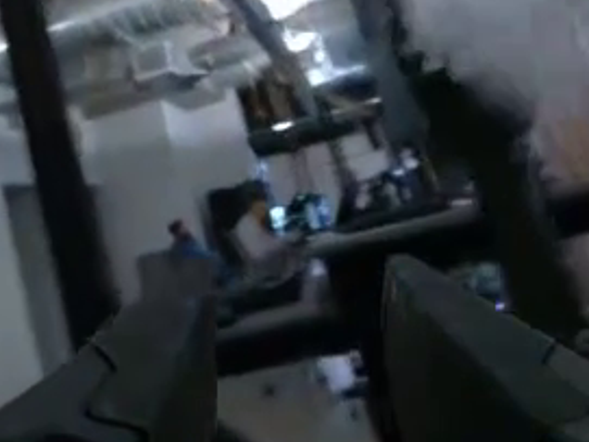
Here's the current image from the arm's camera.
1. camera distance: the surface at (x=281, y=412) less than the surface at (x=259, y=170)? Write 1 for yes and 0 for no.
1
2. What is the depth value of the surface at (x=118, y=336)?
0.08 meters
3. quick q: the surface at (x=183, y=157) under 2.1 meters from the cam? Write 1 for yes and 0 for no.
0
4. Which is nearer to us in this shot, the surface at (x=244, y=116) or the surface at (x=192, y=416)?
the surface at (x=192, y=416)
